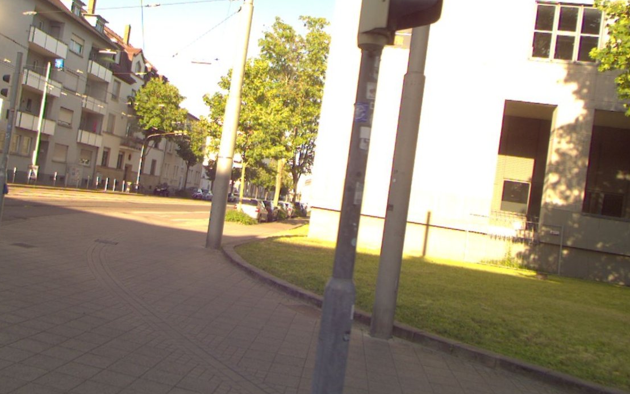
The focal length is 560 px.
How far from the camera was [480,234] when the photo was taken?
77.2 feet

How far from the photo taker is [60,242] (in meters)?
11.2

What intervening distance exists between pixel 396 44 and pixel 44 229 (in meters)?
12.3

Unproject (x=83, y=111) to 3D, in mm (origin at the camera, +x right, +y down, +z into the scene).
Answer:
(-20329, -7265, 46759)

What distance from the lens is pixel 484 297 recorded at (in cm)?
1192

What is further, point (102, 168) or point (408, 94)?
point (102, 168)

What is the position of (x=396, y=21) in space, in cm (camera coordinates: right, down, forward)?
(36, -77, 261)

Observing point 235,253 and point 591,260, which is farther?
point 591,260

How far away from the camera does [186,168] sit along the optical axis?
76493 mm

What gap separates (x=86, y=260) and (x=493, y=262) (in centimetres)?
1759

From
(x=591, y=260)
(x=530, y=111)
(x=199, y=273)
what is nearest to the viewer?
(x=199, y=273)

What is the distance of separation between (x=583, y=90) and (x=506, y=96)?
2783 millimetres

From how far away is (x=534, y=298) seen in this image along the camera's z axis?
42.8ft

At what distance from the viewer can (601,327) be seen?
1017 centimetres

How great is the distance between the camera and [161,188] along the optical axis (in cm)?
5920

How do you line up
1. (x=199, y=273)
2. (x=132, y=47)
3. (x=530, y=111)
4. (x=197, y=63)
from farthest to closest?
(x=132, y=47) → (x=197, y=63) → (x=530, y=111) → (x=199, y=273)

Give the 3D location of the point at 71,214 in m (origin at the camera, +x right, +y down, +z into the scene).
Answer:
(-8.36, 0.60, 18.32)

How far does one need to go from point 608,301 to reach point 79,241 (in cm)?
1250

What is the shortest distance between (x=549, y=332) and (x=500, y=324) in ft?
2.24

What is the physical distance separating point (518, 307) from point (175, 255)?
6.99 metres

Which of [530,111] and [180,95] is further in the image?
[180,95]

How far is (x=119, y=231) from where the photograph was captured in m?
15.6

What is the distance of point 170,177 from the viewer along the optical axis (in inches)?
2760
